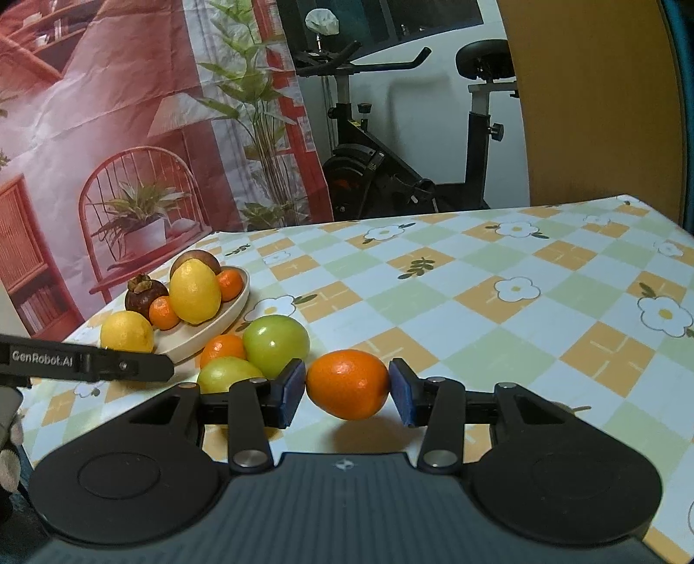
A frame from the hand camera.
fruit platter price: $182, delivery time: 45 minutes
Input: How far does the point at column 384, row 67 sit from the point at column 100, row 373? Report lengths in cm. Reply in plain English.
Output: Close to 139.9 cm.
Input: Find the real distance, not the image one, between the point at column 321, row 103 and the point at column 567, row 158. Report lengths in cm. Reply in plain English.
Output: I get 140.6 cm.
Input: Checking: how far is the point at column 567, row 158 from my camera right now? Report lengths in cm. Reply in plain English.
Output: Roughly 43.7 cm.
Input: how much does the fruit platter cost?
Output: the fruit platter costs $182.
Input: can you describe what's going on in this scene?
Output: a black gripper is at a table covered with a checked, flowery cloth, with a plate of fruit and some loose fruit nearby. behind the table there's an exercise bike and a hanging backdrop printed with a chair and plants.
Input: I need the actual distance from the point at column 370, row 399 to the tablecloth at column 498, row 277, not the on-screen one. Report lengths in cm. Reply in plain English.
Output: The distance is about 20.5 cm.
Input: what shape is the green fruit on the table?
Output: it's round, like a ball.
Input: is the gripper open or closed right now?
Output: closed around an orange fruit
